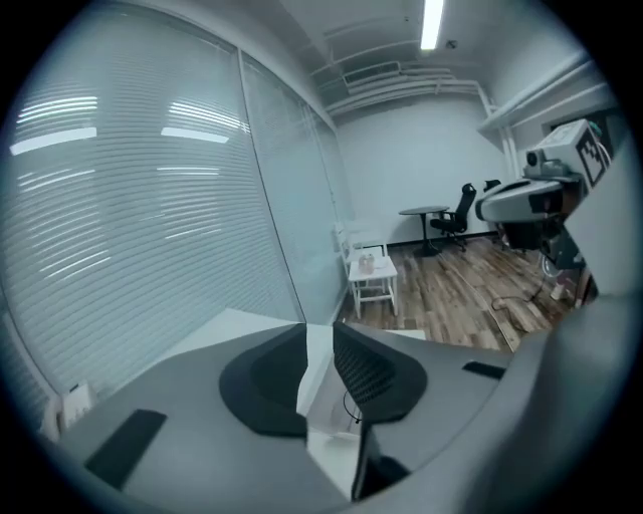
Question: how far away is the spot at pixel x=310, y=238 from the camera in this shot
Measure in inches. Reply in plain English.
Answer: Looking through the camera, the spot at pixel x=310, y=238 is about 45.8 in away.

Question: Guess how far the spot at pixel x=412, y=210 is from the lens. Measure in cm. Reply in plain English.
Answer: Looking through the camera, the spot at pixel x=412, y=210 is about 222.2 cm away.

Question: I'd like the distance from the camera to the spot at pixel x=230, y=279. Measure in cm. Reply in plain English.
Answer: The z-distance from the camera to the spot at pixel x=230, y=279 is 55.0 cm.

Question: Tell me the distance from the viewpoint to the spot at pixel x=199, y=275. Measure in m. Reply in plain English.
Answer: From where the picture was taken, the spot at pixel x=199, y=275 is about 0.439 m away.

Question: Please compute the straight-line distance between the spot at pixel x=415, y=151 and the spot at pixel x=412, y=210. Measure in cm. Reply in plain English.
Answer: Measured point to point, the spot at pixel x=415, y=151 and the spot at pixel x=412, y=210 are 113.2 cm apart.

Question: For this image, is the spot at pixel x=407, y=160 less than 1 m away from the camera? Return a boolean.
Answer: false

